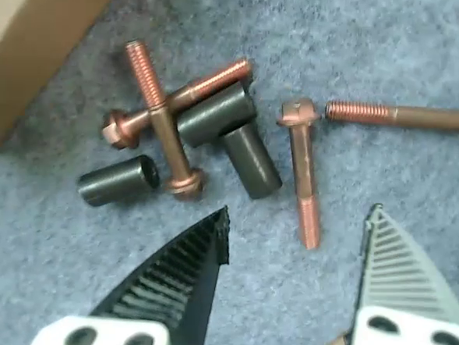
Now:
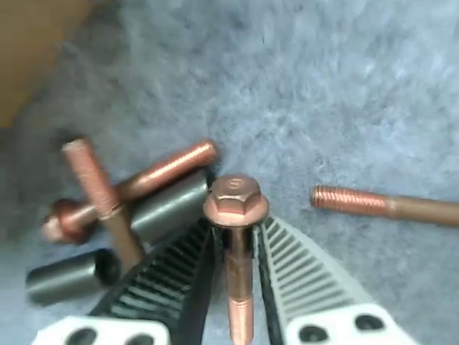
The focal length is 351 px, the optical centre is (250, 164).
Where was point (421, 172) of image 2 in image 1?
[421, 84]
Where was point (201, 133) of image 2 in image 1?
[236, 51]
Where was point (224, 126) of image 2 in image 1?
[255, 43]
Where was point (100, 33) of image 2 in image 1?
out of view
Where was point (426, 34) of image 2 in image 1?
out of view
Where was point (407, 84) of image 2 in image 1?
[409, 5]
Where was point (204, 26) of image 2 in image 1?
out of view
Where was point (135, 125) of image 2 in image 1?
[182, 42]
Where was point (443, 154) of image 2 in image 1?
[439, 68]
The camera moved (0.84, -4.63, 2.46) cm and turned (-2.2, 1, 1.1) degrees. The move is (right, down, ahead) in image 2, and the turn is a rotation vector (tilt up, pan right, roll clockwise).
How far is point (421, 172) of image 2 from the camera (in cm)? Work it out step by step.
Match in image 1: (421, 84)
Lens distortion: small
With the camera's turn undone = (421, 84) rotated by (2.2, -1, -1.1) degrees = (413, 67)
Parallax in y = 67 − 172 = -105 px
Pixels from centre = 67 − 164 = -97 px
Depth = (focal length × move down − pixels from centre × move ahead) / parallax = (351 × (-4.63) − (-97) × 2.46) / (-105) = (-1625.13 − (-238.62)) / (-105) = -1386.51 / (-105) = 13.2 cm
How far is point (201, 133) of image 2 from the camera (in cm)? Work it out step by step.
Match in image 1: (236, 51)
Lens distortion: small
With the camera's turn undone = (236, 51) rotated by (2.2, -1, -1.1) degrees = (227, 36)
Parallax in y = 36 − 133 = -97 px
Pixels from centre = 36 − 164 = -128 px
Depth = (focal length × move down − pixels from centre × move ahead) / parallax = (351 × (-4.63) − (-128) × 2.46) / (-97) = (-1625.13 − (-314.88)) / (-97) = -1310.25 / (-97) = 13.5 cm
